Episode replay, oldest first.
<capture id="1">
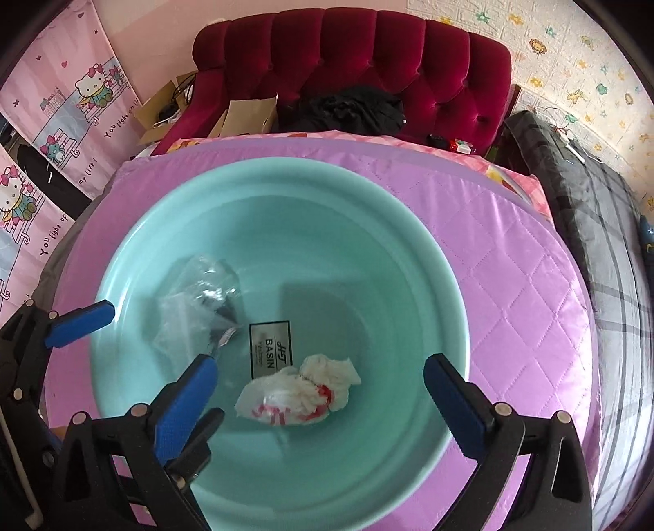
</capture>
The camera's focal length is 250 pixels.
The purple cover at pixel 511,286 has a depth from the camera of 22cm.
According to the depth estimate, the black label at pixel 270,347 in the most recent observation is 22cm from the camera.
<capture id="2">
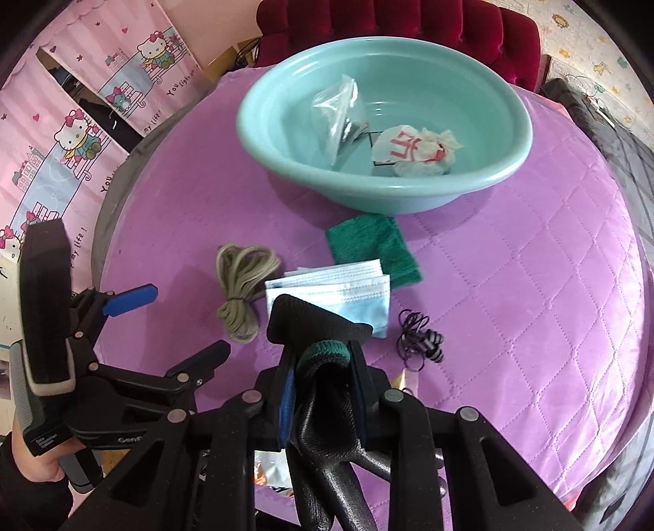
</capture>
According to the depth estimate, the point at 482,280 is 19cm from the camera.
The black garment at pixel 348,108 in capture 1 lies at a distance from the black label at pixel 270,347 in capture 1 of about 74cm.
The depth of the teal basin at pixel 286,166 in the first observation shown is 17cm.
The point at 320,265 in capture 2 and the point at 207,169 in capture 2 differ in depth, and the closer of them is the point at 320,265 in capture 2.
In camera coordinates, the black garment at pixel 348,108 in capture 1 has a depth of 63cm.
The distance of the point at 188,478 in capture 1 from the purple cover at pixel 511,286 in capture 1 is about 31cm.
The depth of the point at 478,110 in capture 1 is 65cm.
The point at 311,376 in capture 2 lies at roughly 10cm from the camera.
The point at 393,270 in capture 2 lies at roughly 20cm from the camera.
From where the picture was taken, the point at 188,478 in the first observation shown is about 7cm away.
